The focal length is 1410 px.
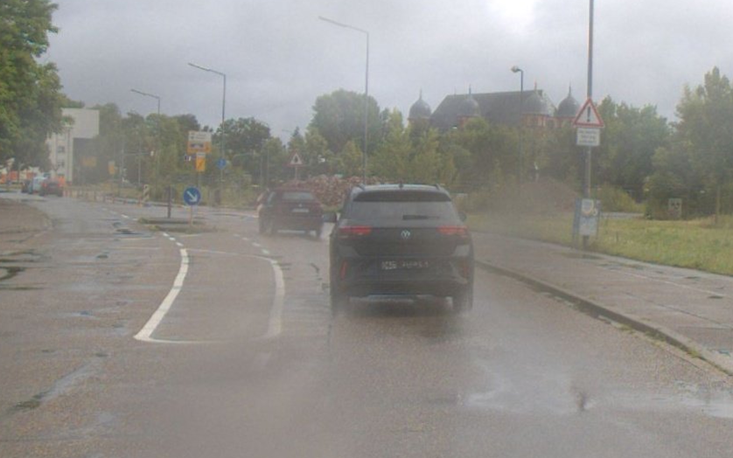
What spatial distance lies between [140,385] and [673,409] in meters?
4.11

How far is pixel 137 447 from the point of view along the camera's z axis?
8.49 meters

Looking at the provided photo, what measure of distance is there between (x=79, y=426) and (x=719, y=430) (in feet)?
14.0

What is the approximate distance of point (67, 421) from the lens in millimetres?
9473

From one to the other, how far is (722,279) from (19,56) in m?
53.6

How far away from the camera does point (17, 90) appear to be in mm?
69250

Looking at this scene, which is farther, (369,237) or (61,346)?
(369,237)

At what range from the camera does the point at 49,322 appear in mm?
16443

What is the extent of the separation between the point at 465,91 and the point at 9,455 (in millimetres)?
28109

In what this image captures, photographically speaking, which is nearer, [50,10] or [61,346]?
[61,346]

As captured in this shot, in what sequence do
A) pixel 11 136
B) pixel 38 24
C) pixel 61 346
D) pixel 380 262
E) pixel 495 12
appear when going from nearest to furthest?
pixel 61 346
pixel 380 262
pixel 495 12
pixel 11 136
pixel 38 24

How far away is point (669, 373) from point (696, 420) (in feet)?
8.58

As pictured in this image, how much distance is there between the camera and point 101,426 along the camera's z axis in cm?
958

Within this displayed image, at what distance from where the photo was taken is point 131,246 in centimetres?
4609

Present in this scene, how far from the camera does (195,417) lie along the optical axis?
9.67m

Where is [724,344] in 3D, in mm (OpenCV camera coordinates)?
(3422, 1061, 13275)

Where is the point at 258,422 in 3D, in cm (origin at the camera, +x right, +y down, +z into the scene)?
(-71, 124, 963)

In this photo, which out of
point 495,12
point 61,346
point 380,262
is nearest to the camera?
point 61,346

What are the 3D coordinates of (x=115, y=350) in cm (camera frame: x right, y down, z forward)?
(-239, 111, 1385)

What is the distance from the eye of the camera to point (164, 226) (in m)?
46.6

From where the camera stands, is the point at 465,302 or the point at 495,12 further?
the point at 495,12

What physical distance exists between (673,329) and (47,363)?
6167 millimetres

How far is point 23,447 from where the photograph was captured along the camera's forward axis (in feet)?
28.3
